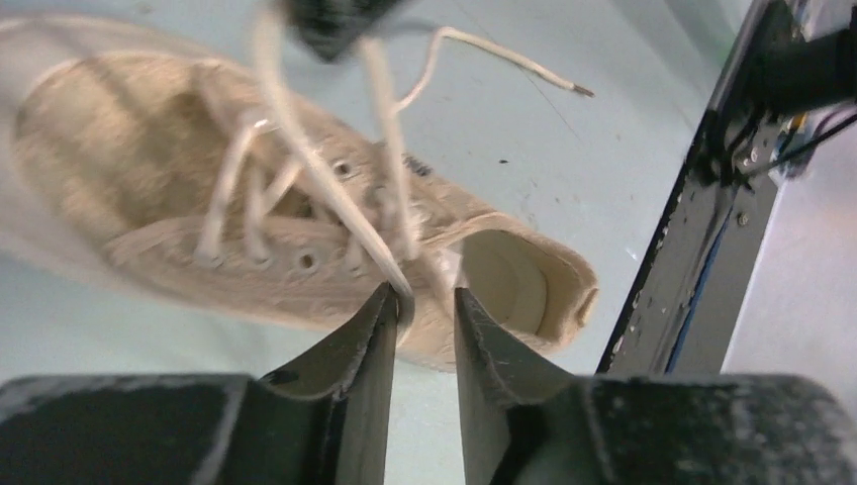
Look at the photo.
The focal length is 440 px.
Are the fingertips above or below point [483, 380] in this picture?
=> Above.
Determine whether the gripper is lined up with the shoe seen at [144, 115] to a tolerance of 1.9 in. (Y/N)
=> N.
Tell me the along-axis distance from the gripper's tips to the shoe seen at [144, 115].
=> 4.5 cm.
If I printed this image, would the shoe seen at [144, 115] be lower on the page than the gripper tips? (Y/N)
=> N.
